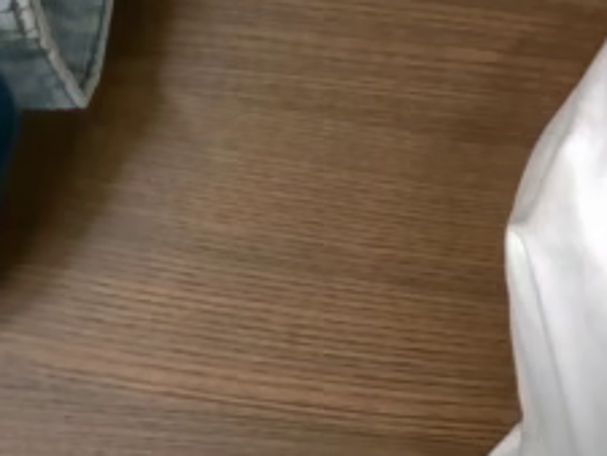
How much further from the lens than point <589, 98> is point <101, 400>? about 48 millimetres
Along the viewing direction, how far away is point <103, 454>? about 308 millimetres
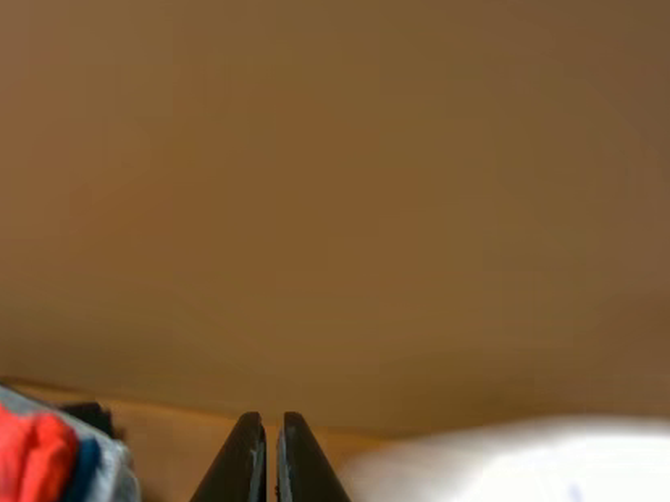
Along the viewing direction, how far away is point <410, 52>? about 386 millimetres
